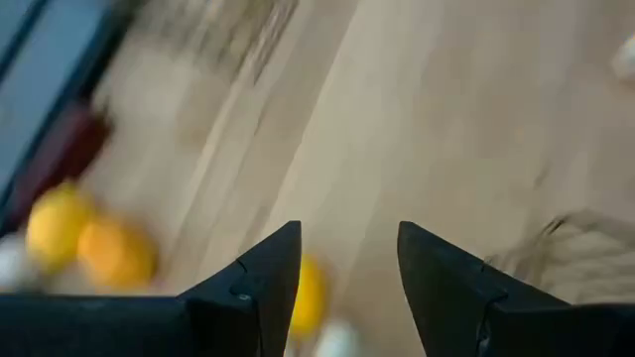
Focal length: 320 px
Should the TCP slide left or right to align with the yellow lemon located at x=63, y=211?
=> Easy: left.
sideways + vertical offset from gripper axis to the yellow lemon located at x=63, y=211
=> The gripper should go 0.241 meters to the left and 0.067 meters down.
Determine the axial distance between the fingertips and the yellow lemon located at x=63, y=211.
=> 0.161 meters.
